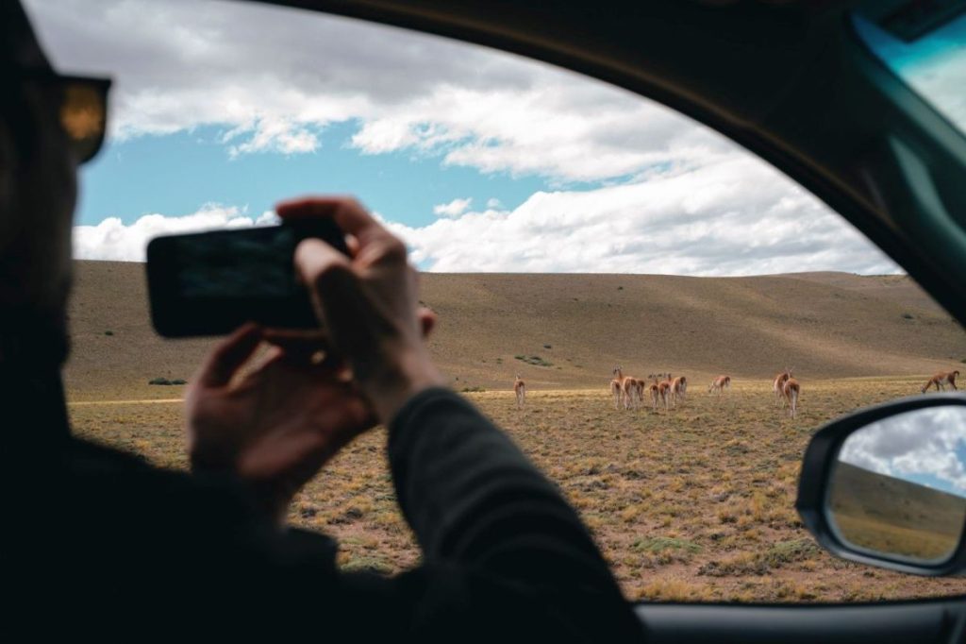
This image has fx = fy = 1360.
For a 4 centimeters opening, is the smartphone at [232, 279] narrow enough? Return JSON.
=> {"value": false}
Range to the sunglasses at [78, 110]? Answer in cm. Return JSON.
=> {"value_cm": 92.8}
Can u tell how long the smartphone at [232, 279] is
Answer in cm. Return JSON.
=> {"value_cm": 13.6}
